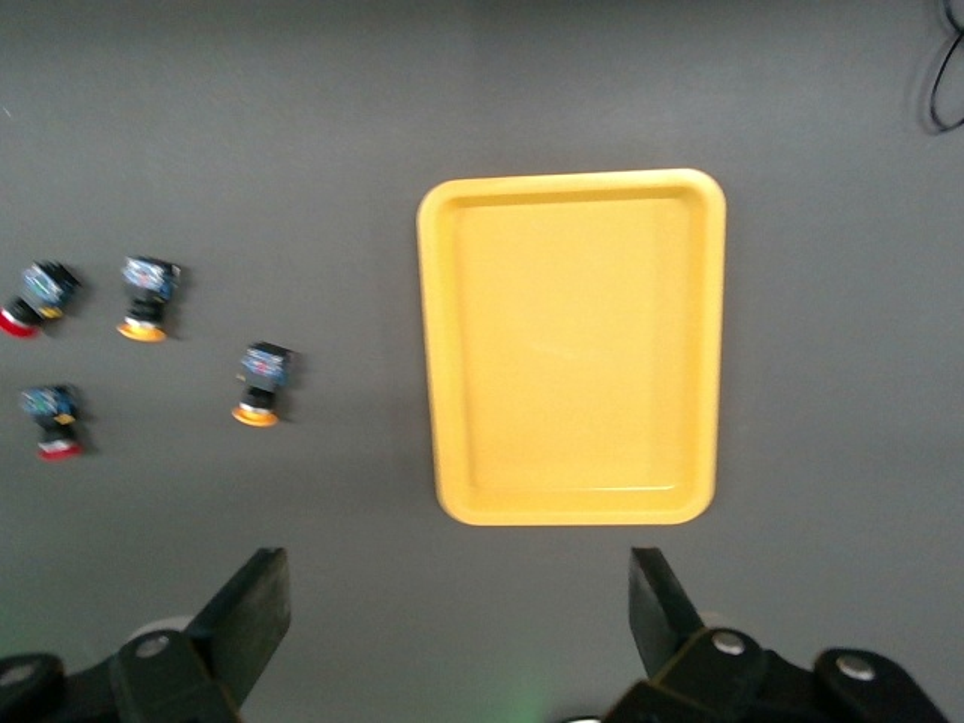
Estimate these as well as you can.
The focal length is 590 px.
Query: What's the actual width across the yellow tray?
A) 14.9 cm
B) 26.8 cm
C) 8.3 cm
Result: B)
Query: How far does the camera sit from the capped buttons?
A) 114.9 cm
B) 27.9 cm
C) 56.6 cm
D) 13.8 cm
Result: C)
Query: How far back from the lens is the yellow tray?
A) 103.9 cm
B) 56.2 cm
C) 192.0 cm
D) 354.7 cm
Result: B)
